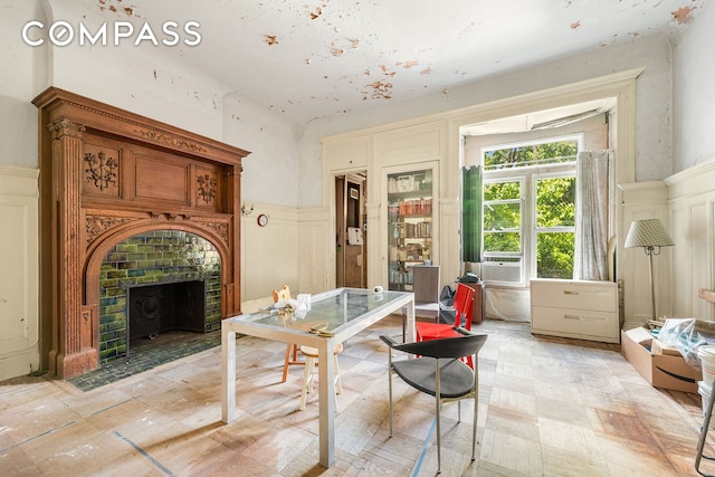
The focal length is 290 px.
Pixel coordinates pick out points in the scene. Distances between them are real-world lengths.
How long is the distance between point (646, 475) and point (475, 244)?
324cm

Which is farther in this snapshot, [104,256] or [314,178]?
[314,178]

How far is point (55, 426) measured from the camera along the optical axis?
6.27 feet

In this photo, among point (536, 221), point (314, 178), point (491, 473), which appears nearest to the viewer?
point (491, 473)

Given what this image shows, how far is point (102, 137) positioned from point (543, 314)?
5.37 meters

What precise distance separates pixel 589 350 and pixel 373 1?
424cm

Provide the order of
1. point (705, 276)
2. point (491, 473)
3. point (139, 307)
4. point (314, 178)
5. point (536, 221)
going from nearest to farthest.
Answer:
1. point (491, 473)
2. point (705, 276)
3. point (139, 307)
4. point (536, 221)
5. point (314, 178)

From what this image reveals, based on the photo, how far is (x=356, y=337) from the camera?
3643 mm

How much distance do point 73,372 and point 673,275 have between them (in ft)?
19.9

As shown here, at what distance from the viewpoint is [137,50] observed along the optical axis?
10.7 feet

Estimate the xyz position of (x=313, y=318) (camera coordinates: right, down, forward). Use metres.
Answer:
(-0.31, 0.57, 2.07)

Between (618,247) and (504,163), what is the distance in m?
1.93

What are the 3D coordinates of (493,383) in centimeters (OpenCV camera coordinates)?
(116, 124, 248)

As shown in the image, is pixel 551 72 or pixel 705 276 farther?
pixel 551 72

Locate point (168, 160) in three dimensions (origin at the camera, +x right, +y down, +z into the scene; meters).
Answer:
(-2.28, -0.94, 3.49)

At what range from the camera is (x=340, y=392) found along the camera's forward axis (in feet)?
7.55

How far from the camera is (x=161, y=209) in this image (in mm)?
3279

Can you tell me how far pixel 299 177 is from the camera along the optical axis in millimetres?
5629

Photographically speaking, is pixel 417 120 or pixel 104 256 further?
pixel 417 120

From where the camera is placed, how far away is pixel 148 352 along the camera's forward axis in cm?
315

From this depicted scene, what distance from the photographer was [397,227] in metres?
4.88

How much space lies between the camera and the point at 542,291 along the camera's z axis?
367 centimetres

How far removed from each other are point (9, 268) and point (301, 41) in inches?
140
